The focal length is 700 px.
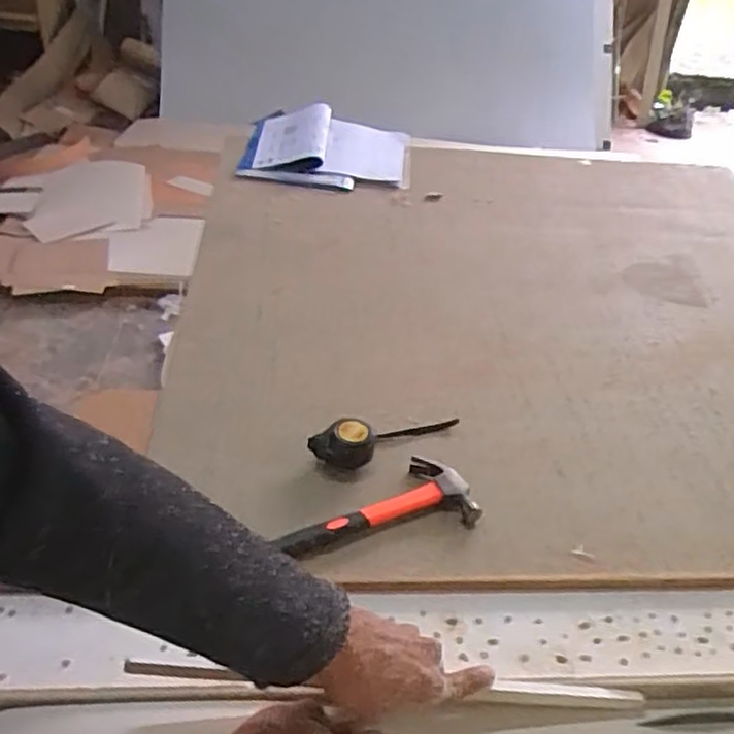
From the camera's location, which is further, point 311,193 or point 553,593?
point 311,193

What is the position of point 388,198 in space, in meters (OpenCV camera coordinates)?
(0.041, -0.327, 1.351)

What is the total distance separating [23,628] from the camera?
0.619m

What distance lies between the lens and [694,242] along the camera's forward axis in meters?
1.318

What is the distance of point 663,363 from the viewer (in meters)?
1.037

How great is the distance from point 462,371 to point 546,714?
1.457 feet

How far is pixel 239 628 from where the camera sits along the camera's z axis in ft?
1.452

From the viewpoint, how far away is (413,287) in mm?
1113

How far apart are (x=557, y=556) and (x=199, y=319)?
2.001ft

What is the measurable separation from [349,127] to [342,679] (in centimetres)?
129.7

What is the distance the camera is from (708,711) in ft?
2.036

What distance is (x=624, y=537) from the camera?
764 mm

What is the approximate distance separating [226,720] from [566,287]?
2.711ft

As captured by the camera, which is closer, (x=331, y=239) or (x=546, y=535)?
(x=546, y=535)

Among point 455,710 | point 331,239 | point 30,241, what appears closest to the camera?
point 455,710

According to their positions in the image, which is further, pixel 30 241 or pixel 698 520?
pixel 30 241

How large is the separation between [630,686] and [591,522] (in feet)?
0.635

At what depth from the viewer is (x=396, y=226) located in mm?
1273

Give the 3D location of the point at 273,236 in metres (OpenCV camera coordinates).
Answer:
(-0.164, -0.230, 1.232)

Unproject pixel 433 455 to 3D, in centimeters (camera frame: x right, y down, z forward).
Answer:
(8.1, 10.6, 85.8)

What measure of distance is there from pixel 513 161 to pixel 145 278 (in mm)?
1304

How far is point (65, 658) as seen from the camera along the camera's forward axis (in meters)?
0.601

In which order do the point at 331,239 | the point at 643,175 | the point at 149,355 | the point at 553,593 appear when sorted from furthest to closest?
1. the point at 149,355
2. the point at 643,175
3. the point at 331,239
4. the point at 553,593
